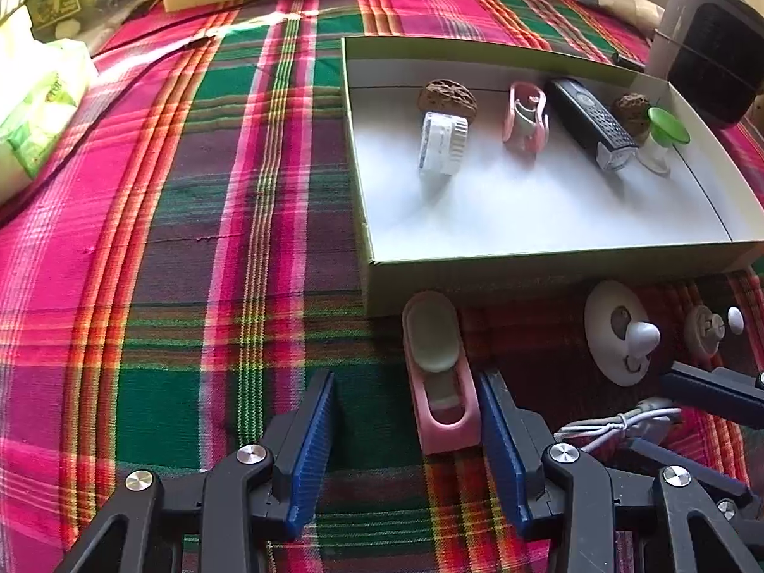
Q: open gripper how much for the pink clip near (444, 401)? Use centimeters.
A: approximately 1.8 cm
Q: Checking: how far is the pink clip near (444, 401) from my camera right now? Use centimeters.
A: approximately 11.3 cm
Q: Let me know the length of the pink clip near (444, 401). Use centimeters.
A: approximately 5.0 cm
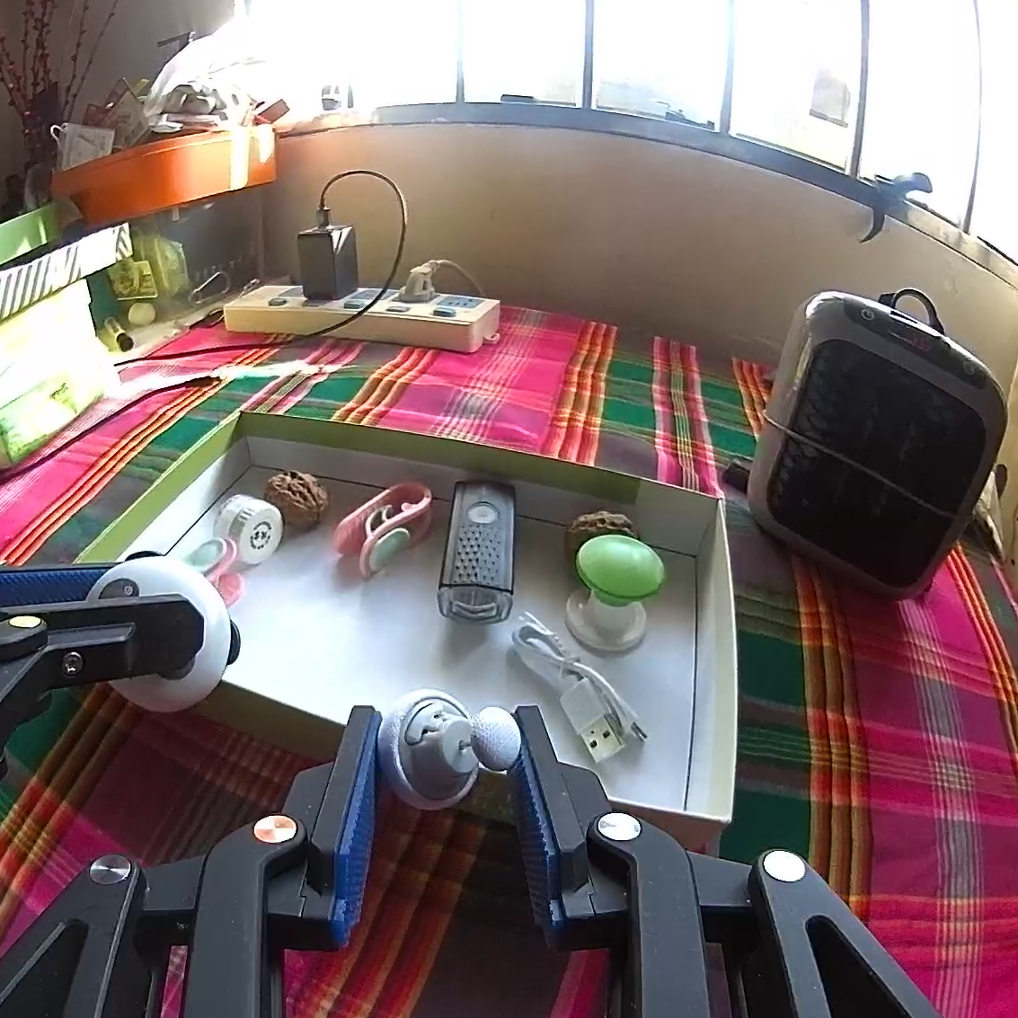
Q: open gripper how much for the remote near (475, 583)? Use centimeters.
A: approximately 2.6 cm
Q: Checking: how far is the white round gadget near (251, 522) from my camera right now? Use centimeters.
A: approximately 21.7 cm
